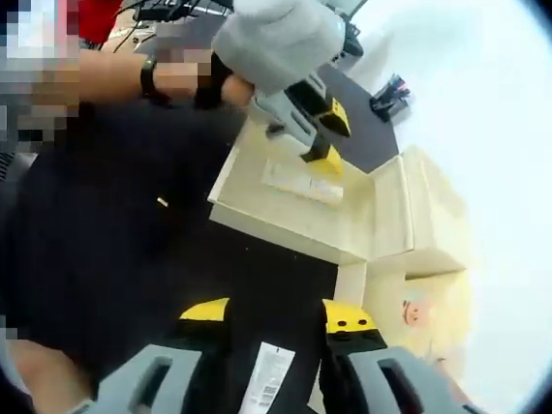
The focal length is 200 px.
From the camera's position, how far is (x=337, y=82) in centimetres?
48.9

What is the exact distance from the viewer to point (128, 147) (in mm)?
198

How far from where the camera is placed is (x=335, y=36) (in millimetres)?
82

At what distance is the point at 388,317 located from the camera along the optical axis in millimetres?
215

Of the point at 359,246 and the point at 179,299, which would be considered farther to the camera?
the point at 359,246

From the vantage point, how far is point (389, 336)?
0.20 meters

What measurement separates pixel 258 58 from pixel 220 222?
17.1cm

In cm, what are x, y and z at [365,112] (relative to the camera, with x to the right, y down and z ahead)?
(24.9, -26.4, 49.1)

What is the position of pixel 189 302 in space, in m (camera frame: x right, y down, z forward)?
(-0.088, 0.096, 0.179)

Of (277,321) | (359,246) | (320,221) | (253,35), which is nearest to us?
(253,35)

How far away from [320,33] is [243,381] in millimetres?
307

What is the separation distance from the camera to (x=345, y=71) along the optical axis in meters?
1.06

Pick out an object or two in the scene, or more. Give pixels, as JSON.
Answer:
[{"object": "white tube", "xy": [265, 384]}, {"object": "drawer", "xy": [291, 222]}]

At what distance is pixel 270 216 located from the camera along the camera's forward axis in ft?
0.82

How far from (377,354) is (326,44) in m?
0.15

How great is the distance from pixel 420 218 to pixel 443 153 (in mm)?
330

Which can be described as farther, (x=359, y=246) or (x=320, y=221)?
(x=320, y=221)

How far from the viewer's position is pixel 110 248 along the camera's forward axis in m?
0.16
